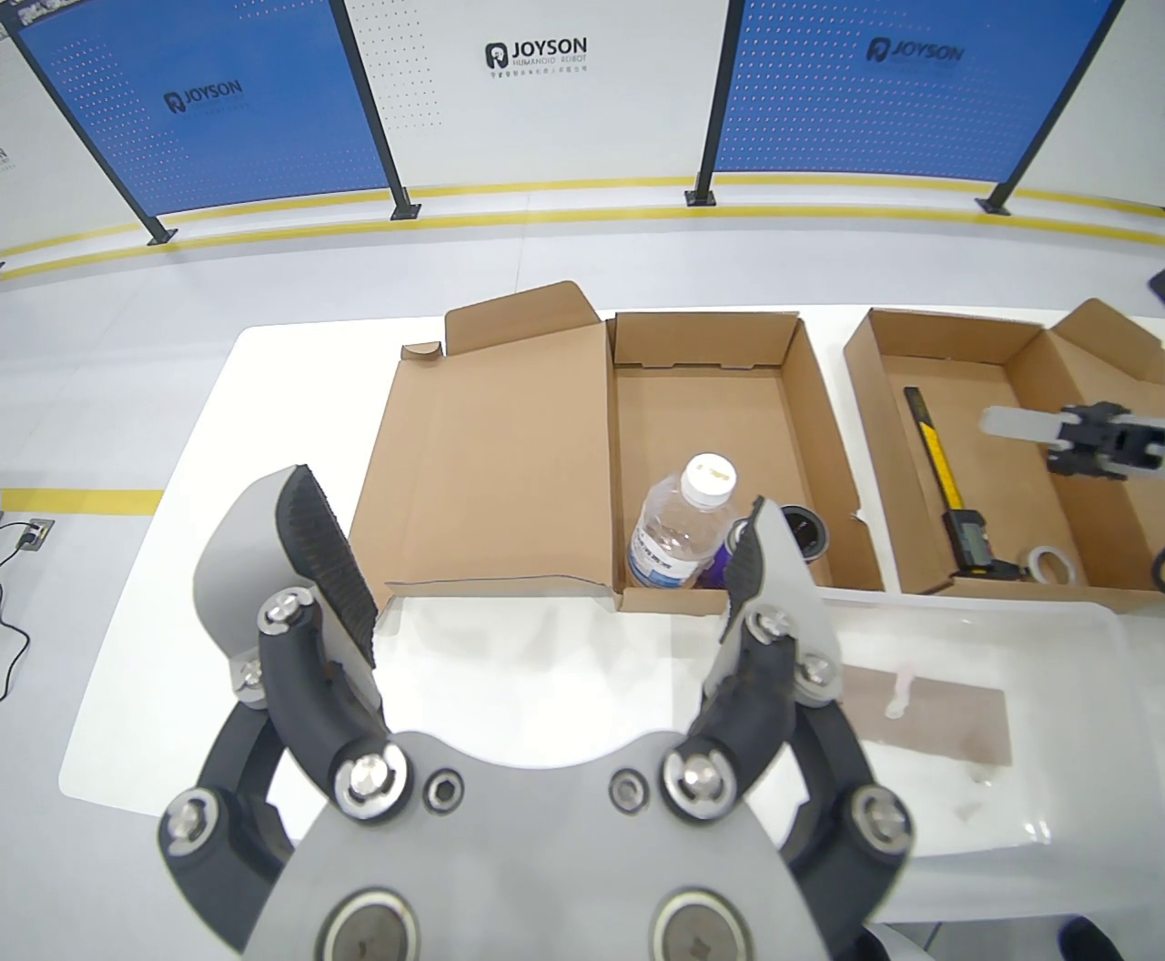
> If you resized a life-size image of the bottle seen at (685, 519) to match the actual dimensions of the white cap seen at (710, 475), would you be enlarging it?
No.
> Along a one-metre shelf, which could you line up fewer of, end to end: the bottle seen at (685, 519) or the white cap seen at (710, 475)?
The bottle.
